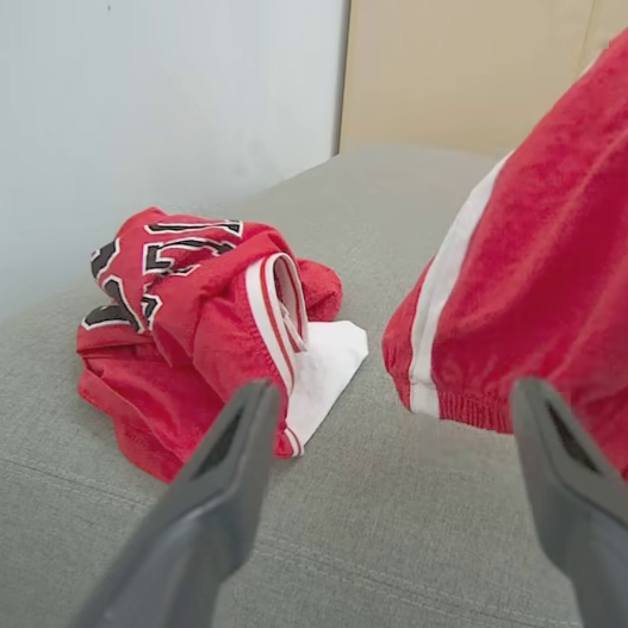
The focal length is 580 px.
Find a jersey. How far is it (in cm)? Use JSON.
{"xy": [188, 327], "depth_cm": 33.1}
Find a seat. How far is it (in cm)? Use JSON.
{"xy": [392, 589], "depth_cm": 30.6}
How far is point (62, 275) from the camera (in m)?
0.78
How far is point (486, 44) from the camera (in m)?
1.26
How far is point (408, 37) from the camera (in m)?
1.30
